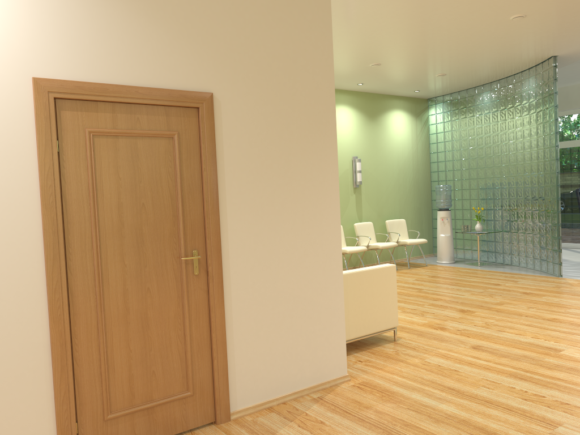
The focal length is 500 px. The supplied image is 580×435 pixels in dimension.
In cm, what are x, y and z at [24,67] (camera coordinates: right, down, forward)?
(-136, -77, 258)

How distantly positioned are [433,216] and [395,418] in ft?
26.2

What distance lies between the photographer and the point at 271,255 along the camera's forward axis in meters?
3.47

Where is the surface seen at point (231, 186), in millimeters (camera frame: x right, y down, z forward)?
(-380, -206, 3284)

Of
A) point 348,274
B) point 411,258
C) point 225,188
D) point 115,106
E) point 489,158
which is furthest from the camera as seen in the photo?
point 411,258

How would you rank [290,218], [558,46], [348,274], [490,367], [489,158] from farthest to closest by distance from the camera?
[489,158] > [558,46] > [348,274] > [490,367] > [290,218]

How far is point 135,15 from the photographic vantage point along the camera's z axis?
2907mm

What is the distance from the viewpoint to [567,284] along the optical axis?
23.3ft

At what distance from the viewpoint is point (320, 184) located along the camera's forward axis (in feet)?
12.2

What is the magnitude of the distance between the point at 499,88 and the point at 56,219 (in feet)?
27.8

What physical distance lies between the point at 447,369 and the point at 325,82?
245cm

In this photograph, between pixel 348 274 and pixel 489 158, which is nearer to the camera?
pixel 348 274

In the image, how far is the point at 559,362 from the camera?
404 centimetres

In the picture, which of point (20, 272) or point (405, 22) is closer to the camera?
point (20, 272)

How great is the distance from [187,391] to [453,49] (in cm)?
587

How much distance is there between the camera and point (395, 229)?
32.0ft

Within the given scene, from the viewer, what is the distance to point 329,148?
3765mm

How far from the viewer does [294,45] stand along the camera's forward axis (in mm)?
3567

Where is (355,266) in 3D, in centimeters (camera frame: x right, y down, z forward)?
(123, 92, 948)

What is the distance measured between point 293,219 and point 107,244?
129 cm

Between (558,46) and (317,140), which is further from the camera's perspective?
(558,46)

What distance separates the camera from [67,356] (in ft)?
8.84

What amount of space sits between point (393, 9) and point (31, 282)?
14.5ft
